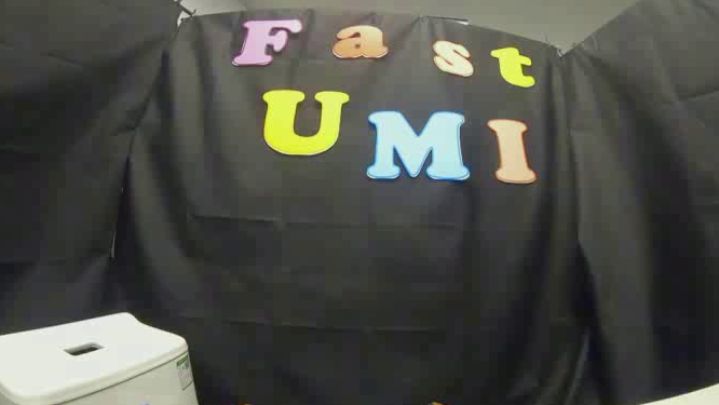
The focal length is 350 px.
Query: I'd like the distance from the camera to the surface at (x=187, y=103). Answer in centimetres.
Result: around 119.1 cm
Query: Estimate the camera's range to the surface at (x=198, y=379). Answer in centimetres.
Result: around 98.6 cm
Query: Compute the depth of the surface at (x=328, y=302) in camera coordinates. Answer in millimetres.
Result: around 1084 mm
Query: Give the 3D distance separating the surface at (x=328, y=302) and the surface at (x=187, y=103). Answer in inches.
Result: around 39.0 in
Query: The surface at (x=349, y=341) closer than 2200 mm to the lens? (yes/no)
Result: yes
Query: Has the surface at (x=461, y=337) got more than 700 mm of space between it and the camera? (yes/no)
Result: yes
